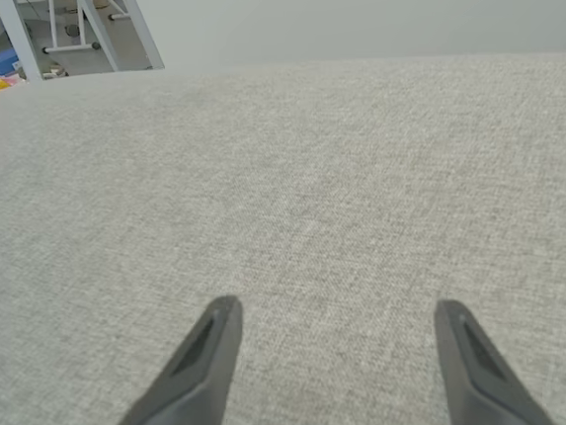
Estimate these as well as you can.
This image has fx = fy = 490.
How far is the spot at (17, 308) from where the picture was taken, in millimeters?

Its depth is about 175 millimeters.

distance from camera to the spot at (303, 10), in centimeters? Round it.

Around 59 centimeters.

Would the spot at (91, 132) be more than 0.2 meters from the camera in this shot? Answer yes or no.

Yes

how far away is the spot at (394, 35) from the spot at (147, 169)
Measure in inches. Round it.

About 16 inches apart.

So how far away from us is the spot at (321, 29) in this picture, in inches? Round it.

It's roughly 23 inches from the lens.

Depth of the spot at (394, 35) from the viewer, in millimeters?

About 547 millimeters.

